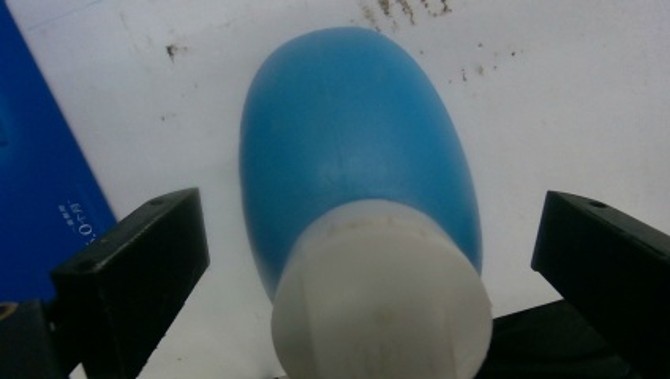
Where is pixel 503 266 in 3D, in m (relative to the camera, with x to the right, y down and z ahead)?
(0.124, 0.057, 0.253)

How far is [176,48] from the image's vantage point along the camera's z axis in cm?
21.4

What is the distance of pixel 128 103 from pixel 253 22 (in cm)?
9.8

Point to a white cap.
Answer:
[383, 294]

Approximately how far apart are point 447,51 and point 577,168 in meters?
0.121

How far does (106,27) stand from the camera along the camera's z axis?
0.211 meters

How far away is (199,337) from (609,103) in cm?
33.9

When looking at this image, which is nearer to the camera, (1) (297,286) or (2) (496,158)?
(1) (297,286)

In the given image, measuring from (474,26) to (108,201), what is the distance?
27.1cm

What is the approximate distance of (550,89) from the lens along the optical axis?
21.9 centimetres

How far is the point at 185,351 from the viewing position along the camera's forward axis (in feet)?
0.905

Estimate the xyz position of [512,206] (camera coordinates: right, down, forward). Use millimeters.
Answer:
(125, 11, 240)

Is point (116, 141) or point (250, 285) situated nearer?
point (116, 141)

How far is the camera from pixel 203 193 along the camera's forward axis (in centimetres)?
24.0

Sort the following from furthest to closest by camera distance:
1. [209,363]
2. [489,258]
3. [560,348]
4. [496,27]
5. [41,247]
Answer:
[560,348]
[209,363]
[489,258]
[496,27]
[41,247]

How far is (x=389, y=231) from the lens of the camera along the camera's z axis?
50 millimetres

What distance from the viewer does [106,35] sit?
8.37 inches

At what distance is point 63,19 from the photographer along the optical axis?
210 mm
